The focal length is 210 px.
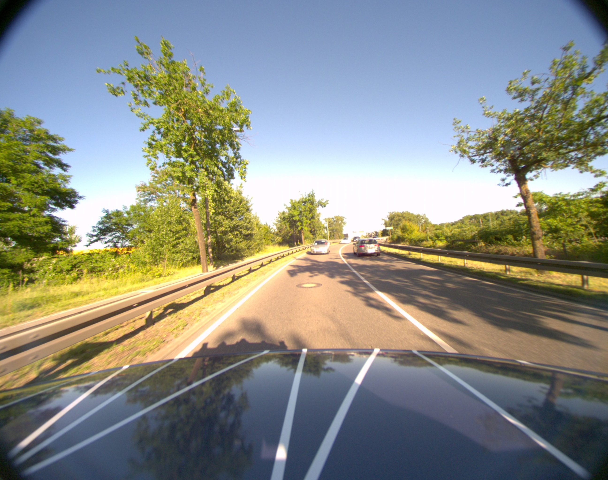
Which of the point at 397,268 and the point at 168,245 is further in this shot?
the point at 168,245

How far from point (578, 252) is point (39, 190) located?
25.2 m

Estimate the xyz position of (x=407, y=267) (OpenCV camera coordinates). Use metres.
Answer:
(5.46, 1.35, 11.44)

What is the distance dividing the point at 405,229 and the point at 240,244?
20.5m

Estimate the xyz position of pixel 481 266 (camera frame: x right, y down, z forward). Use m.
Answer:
(6.31, 0.87, 7.62)

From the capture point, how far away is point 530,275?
22.1 feet

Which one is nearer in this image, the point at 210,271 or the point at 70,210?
the point at 210,271

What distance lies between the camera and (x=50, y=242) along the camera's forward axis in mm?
11942

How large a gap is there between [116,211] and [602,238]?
33323mm

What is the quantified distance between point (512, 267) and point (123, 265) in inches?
694

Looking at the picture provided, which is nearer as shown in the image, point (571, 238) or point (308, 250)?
point (571, 238)

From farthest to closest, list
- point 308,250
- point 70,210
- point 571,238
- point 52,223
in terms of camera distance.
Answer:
point 308,250 → point 70,210 → point 52,223 → point 571,238

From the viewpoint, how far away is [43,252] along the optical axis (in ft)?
37.2

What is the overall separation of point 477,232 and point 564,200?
700 cm

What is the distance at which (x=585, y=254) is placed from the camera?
8486 mm

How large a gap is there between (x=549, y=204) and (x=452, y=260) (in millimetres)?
6127

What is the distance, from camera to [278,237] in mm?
46743

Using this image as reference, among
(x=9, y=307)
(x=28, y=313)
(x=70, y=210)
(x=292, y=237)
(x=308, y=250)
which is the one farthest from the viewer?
(x=292, y=237)

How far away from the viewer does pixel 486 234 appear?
45.2 ft

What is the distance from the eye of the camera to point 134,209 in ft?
62.7

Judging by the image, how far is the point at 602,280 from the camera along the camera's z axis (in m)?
4.46

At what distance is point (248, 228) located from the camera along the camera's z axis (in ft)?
68.3

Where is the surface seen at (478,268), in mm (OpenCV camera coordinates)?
(7556, 1138, 9323)
